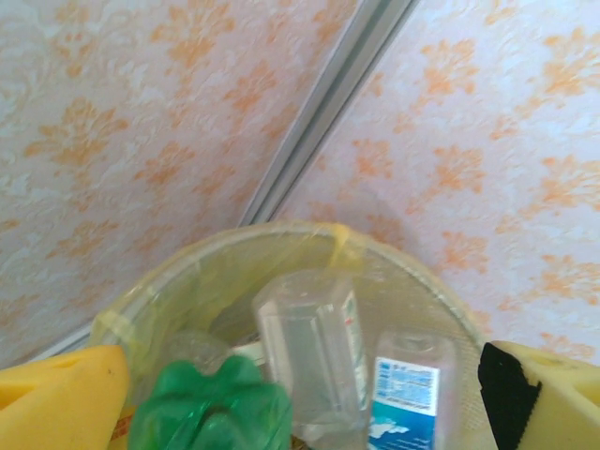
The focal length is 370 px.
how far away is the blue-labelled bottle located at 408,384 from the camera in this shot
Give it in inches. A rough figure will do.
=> 9
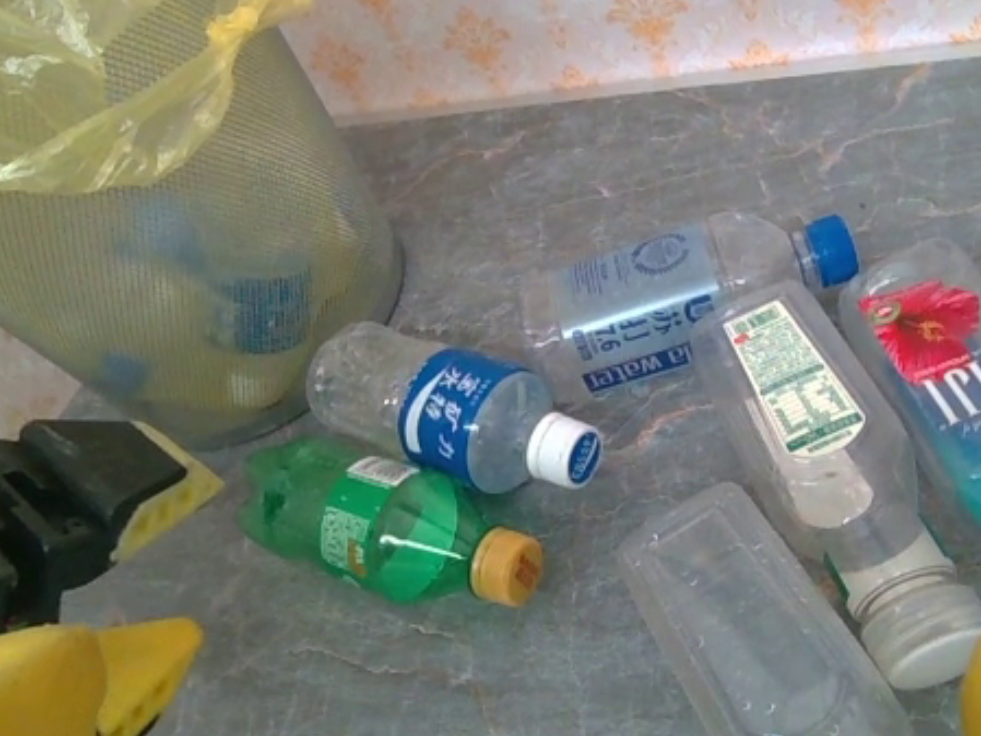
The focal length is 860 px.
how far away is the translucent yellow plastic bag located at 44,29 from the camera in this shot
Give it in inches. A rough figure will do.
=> 13
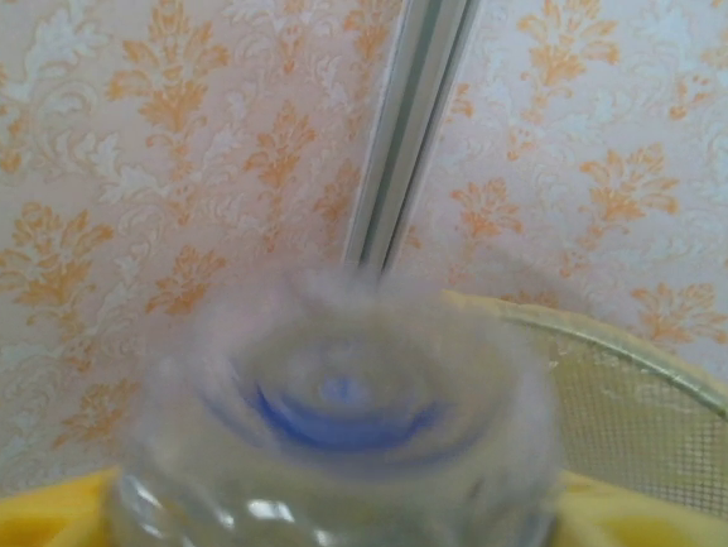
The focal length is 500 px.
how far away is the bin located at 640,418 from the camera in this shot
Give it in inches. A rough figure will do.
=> 8
